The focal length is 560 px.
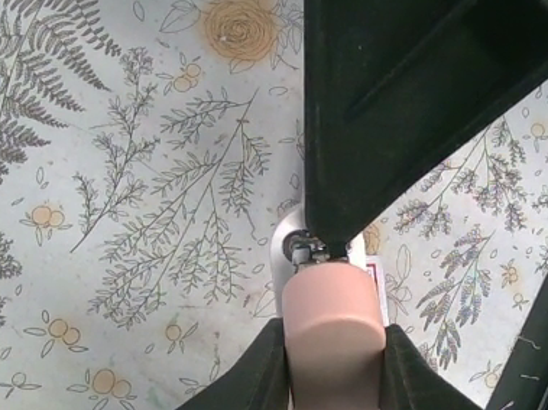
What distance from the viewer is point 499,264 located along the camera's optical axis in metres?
0.33

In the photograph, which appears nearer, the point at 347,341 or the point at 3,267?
the point at 347,341

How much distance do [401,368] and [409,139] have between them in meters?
0.06

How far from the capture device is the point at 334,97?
0.14 meters

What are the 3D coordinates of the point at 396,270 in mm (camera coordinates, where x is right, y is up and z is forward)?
(72, -38, 320)

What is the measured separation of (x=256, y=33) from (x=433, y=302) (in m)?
0.19

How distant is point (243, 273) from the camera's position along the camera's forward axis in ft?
1.03

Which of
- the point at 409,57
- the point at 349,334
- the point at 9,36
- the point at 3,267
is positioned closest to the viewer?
the point at 349,334

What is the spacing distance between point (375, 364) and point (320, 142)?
0.06 meters

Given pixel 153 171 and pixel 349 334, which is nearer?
pixel 349 334

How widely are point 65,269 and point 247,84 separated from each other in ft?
0.47

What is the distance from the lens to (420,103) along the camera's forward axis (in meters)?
0.14

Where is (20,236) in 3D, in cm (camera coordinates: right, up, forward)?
(-13.2, -1.7, 31.4)

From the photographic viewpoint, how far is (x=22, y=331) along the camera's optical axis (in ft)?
0.99

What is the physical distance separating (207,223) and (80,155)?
0.08m

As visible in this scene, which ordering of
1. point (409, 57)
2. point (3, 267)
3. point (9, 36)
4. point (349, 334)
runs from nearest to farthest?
point (349, 334) → point (409, 57) → point (3, 267) → point (9, 36)

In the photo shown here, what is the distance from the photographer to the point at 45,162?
1.061ft

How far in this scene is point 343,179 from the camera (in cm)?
14.5

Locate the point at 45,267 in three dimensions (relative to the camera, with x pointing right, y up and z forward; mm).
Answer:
(-119, -34, 311)

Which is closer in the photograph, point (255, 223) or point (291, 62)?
point (255, 223)

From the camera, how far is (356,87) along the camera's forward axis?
13.8 cm

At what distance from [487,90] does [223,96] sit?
8.81 inches

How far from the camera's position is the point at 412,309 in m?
0.32
